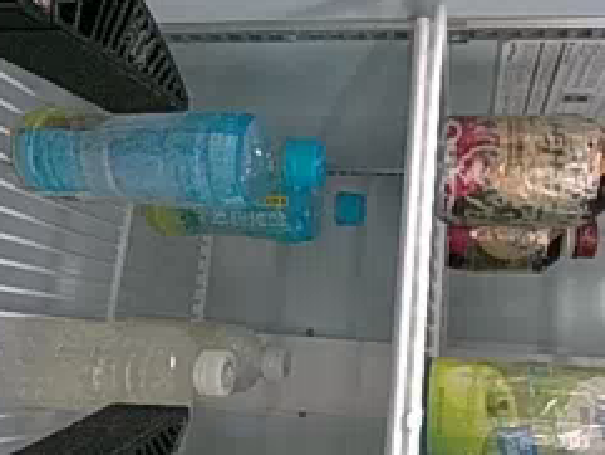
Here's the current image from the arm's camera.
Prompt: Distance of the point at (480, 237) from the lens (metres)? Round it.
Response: 0.43m

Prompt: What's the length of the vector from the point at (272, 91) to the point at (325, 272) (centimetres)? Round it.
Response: 26cm

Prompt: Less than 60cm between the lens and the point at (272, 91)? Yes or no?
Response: yes

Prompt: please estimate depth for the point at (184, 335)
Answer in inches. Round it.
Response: 15in

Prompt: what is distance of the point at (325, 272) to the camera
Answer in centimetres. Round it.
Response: 65cm

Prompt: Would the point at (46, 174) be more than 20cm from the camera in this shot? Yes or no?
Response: yes

